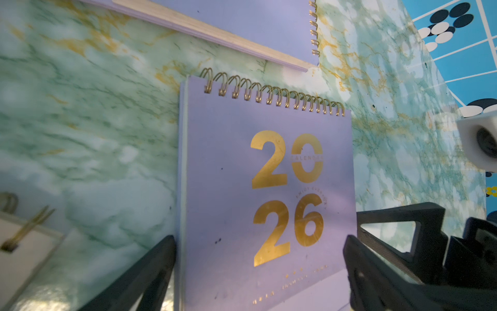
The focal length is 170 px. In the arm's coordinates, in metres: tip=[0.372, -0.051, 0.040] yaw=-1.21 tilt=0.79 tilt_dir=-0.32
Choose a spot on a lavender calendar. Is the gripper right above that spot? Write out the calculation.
Lavender calendar: at (266, 199)
Spot straight below the gripper: (242, 234)
Error right in the image ≈ 0.018 m
Error up in the image ≈ 0.019 m
Image right, in the arm's axes = (cos(yaw), sin(yaw)) = (cos(-1.21), sin(-1.21)) = (0.353, -0.936)
Image up, in the arm's axes = (-sin(yaw), cos(yaw)) = (0.936, 0.353)
Move = error right · image right + error up · image up = 0.018 · (0.353, -0.936) + 0.019 · (0.936, 0.353) = (0.024, -0.010) m
Target = tip + move = (0.372, -0.051) + (0.024, -0.010) = (0.396, -0.061) m
Distance to move = √(0.024² + (-0.010)²) = 0.026 m
Lined up (within 0.02 m)? 0.026 ≥ 0.02, so no
